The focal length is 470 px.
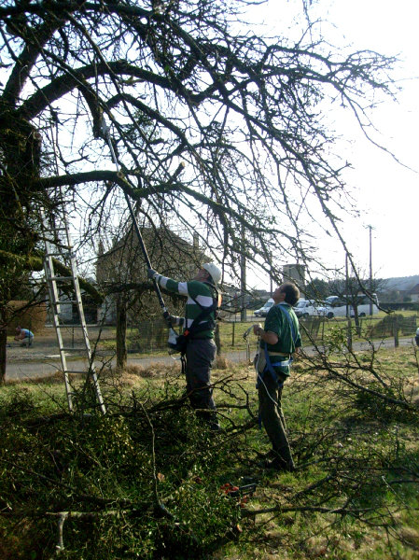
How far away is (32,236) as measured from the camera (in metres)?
5.19

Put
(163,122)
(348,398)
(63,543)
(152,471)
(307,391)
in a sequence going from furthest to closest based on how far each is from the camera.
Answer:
(307,391) > (348,398) > (163,122) > (152,471) > (63,543)

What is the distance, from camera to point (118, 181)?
6.10 meters

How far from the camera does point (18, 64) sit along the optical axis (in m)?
5.44

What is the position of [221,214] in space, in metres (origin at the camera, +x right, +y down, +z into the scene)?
(0.12, -0.64, 4.65)

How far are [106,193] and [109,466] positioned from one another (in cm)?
501

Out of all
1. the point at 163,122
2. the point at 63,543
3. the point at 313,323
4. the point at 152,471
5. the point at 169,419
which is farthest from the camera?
the point at 313,323

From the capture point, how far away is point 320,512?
350cm

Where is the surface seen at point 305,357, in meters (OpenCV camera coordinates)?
(1.12, 0.90, 5.55)

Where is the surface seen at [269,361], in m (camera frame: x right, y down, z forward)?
(0.58, 0.79, 4.61)

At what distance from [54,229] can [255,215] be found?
2.36 metres

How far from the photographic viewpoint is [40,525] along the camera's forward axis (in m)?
2.75

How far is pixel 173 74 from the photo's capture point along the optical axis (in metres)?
4.52

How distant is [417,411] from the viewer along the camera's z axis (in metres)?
5.82

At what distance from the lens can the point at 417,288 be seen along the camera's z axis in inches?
2643

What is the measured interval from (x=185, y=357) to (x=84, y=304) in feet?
11.3

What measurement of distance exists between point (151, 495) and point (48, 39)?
179 inches

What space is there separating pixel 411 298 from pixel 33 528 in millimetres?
64011

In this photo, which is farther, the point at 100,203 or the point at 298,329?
the point at 100,203

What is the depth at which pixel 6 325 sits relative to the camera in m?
5.77

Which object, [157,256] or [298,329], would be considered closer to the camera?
[298,329]

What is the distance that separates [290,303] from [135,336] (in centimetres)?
1405

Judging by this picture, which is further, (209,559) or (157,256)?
(157,256)
